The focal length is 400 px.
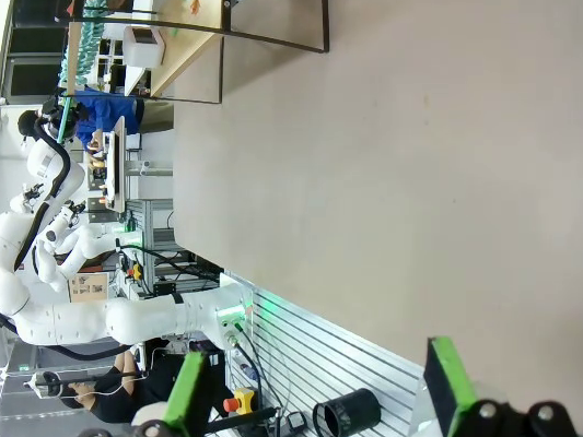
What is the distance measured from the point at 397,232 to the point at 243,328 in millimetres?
725

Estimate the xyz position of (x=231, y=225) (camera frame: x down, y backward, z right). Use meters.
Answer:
(0.014, -0.839, -0.127)

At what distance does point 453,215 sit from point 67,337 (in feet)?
3.05

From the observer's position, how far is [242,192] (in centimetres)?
78.0

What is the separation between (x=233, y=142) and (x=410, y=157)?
46.8 cm

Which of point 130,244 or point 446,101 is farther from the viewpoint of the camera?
point 130,244

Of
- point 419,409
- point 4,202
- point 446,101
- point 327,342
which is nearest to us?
point 446,101

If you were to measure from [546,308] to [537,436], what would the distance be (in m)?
0.27

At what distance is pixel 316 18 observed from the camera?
53.8 centimetres

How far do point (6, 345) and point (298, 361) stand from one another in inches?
254.27

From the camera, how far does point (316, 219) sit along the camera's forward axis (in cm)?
57.7

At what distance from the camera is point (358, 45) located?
47.7 cm

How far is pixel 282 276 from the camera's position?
2.192 feet

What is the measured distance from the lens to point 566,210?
0.894ft

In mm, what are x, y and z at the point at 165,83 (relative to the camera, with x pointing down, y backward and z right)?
(-239, -649, -216)

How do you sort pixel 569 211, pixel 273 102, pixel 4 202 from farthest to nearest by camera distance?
1. pixel 4 202
2. pixel 273 102
3. pixel 569 211

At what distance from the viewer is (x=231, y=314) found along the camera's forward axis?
1.05m

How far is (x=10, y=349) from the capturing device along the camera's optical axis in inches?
201.34

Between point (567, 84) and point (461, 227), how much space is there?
173mm

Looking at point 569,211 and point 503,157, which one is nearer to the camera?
point 569,211

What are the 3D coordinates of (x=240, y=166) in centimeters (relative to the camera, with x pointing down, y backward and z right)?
(-10.4, -78.6, -10.1)

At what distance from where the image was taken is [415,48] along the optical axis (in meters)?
0.40

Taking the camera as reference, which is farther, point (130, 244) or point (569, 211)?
point (130, 244)
